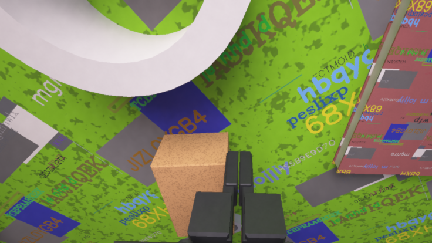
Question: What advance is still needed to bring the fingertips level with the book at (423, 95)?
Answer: 3.0 cm

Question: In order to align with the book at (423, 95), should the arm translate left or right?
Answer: right

